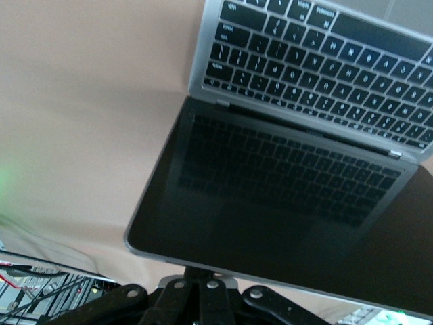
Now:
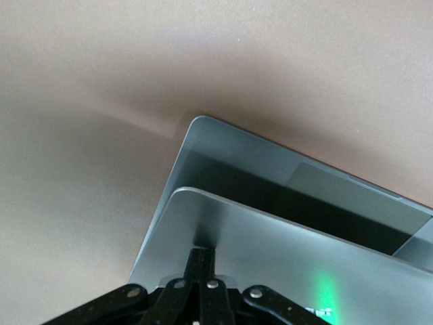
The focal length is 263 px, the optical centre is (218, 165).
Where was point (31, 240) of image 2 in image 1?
[103, 28]
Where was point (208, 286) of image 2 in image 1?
on the gripper
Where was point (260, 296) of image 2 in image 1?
on the gripper
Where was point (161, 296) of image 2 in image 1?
on the gripper
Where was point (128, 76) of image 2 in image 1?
out of view
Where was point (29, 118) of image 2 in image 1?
out of view
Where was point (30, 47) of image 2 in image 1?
out of view
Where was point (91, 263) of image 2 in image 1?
[157, 53]
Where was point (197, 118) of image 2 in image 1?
out of view
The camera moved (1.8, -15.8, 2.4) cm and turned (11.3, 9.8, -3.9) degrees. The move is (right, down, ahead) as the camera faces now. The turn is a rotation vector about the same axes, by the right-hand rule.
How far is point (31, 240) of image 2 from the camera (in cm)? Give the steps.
In image 1: (103, 28)
Lens distortion: small
Corrected for the turn = (103, 28) rotated by (-11.3, -9.8, 3.9) degrees = (66, 71)
Shift in y = 71 - 240 = -169 px
Pixels from centre = 71 - 165 = -94 px
Depth = (focal length * move down - pixels from centre * move ahead) / shift = (263 * (-15.8) - (-94) * 2.4) / (-169) = (-4155.4 - (-225.6)) / (-169) = -3929.8 / (-169) = 23.3 cm
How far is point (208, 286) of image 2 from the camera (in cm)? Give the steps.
In image 1: it moves with the camera, so can't triangulate
Depth by eye ≈ 11.6 cm
